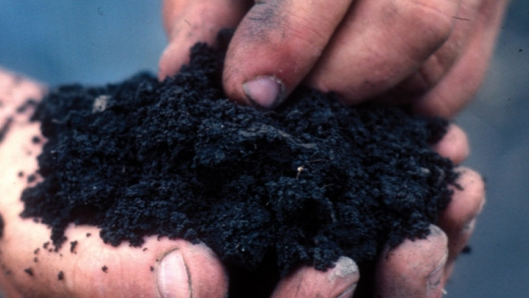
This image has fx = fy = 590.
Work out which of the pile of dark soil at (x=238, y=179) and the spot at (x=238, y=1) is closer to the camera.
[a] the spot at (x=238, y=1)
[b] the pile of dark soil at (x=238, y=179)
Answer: b
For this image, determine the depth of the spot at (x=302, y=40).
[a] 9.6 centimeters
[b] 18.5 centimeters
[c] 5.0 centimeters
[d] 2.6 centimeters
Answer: b
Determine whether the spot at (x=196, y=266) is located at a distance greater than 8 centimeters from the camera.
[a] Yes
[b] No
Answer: a
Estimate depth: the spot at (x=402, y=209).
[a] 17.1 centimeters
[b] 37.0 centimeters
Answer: a
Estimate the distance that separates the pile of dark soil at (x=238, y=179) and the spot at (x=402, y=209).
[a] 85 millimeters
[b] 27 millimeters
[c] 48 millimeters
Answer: c
